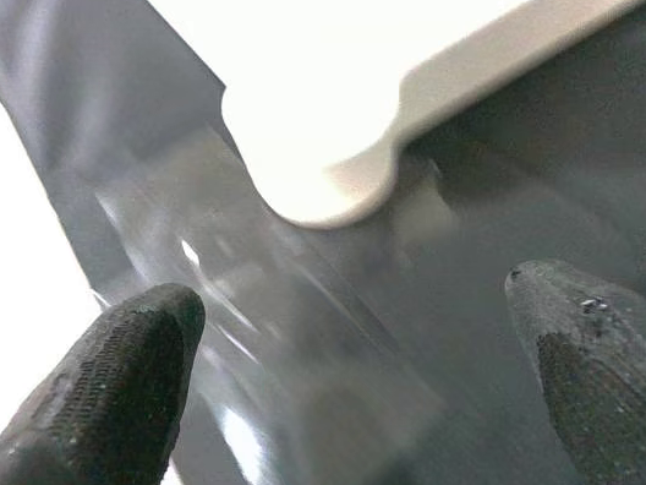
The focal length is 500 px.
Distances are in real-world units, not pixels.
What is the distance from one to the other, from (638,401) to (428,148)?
137 millimetres

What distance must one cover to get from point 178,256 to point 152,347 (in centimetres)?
10.8

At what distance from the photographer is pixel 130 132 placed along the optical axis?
0.226 m

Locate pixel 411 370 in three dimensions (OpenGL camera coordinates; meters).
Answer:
(0.026, -0.037, -0.145)

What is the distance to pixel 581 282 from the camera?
0.266ft

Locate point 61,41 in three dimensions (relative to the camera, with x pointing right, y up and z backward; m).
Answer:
(-0.149, 0.115, -0.285)

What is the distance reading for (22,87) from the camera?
265mm

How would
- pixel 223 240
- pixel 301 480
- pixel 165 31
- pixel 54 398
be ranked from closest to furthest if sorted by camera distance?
1. pixel 54 398
2. pixel 301 480
3. pixel 223 240
4. pixel 165 31

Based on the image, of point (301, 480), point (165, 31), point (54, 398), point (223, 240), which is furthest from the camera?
point (165, 31)

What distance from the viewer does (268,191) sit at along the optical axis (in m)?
0.186

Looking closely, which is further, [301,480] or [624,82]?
[624,82]

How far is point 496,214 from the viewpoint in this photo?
0.170m

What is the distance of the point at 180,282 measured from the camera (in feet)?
0.579

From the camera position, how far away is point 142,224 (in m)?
0.194

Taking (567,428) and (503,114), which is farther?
(503,114)

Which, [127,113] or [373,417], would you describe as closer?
[373,417]

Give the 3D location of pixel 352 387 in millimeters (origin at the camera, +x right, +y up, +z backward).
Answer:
(9, -42, -145)

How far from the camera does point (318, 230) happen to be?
178 millimetres

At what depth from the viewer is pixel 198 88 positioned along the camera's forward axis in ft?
0.765

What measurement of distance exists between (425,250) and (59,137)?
0.590 ft

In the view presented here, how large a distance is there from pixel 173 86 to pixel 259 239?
0.106m

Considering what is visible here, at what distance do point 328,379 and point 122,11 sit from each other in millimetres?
251

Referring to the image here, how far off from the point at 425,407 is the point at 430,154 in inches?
3.64
